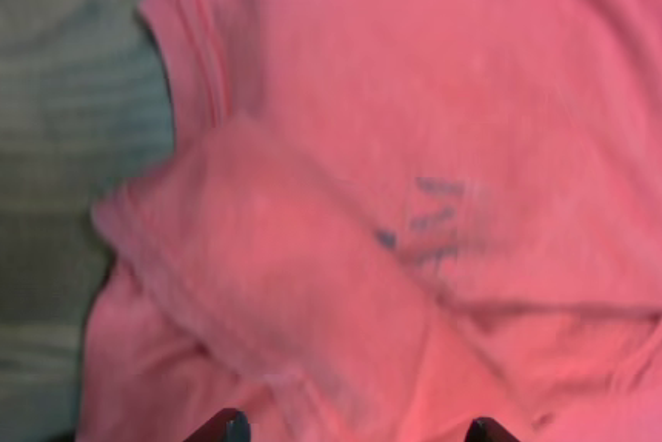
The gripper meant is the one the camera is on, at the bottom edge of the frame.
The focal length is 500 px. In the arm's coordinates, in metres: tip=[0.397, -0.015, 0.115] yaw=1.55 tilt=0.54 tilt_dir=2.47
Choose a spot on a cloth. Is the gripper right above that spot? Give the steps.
Cloth: pixel (490, 210)
Where the gripper would land: (264, 333)
Error right in the picture: about 0.113 m
Error up in the picture: about 0.052 m
Picture right, in the arm's axes = (cos(yaw), sin(yaw)) = (cos(1.55), sin(1.55)) = (0.021, 1.000)
Picture up, in the arm's axes = (-sin(yaw), cos(yaw)) = (-1.000, 0.021)
Move = error right * picture right + error up * picture up = 0.113 * (0.021, 1.000) + 0.052 * (-1.000, 0.021) = (-0.050, 0.114) m
Target = tip + move = (0.397, -0.015) + (-0.050, 0.114) = (0.347, 0.099) m
Distance to move = sqrt((-0.050)^2 + 0.114^2) = 0.124 m
Lined up (within 0.02 m)? 0.124 >= 0.02, so no
